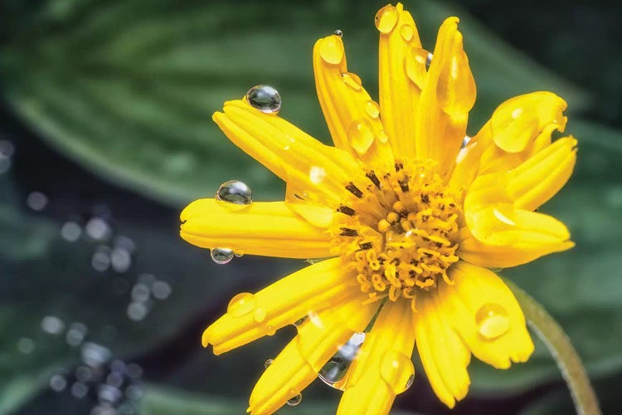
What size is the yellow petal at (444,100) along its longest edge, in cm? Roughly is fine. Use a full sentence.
The overall length of the yellow petal at (444,100) works out to 1 centimeter.
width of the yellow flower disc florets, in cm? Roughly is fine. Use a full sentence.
To grasp the yellow flower disc florets, the gripper must open about 1 centimeter.
